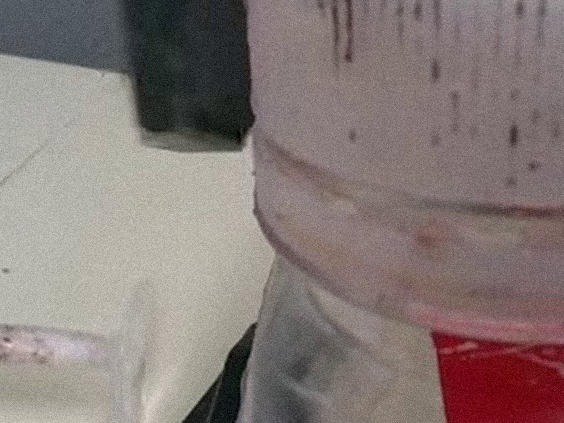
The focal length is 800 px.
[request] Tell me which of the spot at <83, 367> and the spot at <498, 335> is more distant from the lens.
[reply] the spot at <83, 367>
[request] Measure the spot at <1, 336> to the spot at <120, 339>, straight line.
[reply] 62 millimeters
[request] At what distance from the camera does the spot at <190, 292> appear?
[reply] 399 millimeters
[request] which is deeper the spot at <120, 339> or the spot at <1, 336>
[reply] the spot at <120, 339>
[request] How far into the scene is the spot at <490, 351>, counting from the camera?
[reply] 59 millimeters
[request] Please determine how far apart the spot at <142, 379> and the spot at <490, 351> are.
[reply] 303 millimeters
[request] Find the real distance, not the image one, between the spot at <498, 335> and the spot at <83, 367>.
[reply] 315 millimeters
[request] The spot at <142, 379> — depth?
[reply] 347 millimeters
